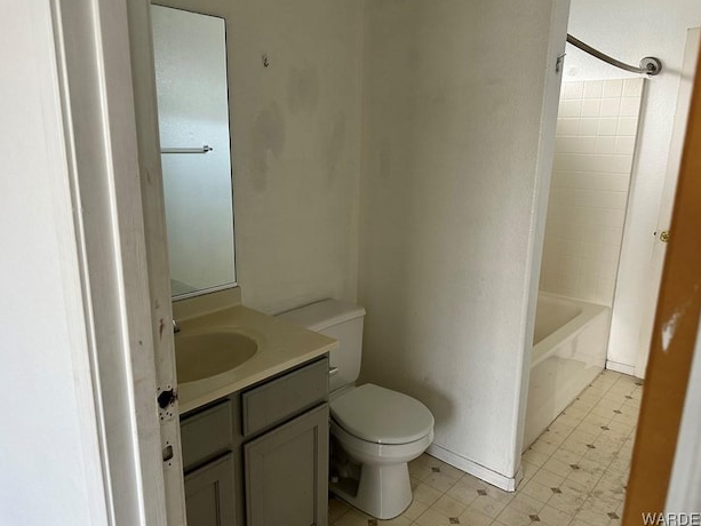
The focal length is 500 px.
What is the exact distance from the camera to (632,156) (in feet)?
10.2

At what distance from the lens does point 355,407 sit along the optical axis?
2093mm

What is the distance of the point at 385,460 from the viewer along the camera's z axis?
192 centimetres

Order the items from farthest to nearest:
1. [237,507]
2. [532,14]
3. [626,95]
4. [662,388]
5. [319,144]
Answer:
[626,95] > [319,144] > [532,14] > [237,507] > [662,388]

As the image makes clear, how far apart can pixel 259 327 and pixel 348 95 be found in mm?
1186

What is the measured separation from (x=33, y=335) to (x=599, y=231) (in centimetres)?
329

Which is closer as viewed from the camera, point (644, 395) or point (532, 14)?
point (644, 395)

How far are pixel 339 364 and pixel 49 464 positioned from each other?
1395 mm

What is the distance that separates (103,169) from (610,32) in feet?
10.9

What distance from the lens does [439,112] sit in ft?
7.05

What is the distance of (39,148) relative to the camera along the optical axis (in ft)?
2.41

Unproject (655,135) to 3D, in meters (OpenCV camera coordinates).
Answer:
(1.83, -0.76, 3.01)

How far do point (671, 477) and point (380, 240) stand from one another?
205cm

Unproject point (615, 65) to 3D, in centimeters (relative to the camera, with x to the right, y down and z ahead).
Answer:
(143, -106, 271)

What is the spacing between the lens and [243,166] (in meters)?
1.93

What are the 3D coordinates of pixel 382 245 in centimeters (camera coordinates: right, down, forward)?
(16, -9, 246)

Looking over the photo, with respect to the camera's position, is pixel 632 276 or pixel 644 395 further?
pixel 632 276

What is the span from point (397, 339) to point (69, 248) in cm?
194

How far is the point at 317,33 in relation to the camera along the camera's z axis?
2.12m

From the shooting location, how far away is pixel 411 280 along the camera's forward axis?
239 centimetres

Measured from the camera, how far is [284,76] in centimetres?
201

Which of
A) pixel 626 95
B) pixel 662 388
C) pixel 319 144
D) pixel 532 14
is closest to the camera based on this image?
pixel 662 388

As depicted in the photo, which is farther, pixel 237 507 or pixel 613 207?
pixel 613 207
